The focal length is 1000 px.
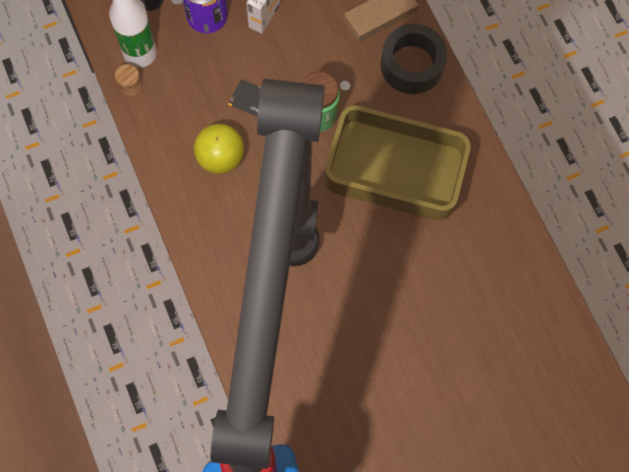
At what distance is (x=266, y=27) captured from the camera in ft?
5.887

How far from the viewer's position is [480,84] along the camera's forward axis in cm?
257.1

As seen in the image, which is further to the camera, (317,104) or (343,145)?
(343,145)

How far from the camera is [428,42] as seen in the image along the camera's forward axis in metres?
1.755

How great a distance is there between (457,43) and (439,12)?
3.99 inches

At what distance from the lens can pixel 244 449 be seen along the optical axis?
3.811 feet

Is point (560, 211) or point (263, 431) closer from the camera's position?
point (263, 431)

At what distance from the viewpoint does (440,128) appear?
1684mm

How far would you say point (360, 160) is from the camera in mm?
1718

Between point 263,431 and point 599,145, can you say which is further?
point 599,145

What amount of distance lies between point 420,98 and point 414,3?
176 mm

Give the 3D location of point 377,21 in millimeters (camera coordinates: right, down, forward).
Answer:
(112, -381, 1773)

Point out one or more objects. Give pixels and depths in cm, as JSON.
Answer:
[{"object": "bin", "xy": [397, 162], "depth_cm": 171.8}, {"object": "cylinder", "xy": [128, 80], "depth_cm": 171.2}]

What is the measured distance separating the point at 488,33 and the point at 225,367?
138.4 cm

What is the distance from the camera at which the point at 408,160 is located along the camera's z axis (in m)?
1.719

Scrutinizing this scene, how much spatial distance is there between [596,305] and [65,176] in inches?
52.48

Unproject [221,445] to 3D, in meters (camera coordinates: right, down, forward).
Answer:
(-0.108, 0.244, 1.162)

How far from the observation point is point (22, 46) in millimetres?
2579
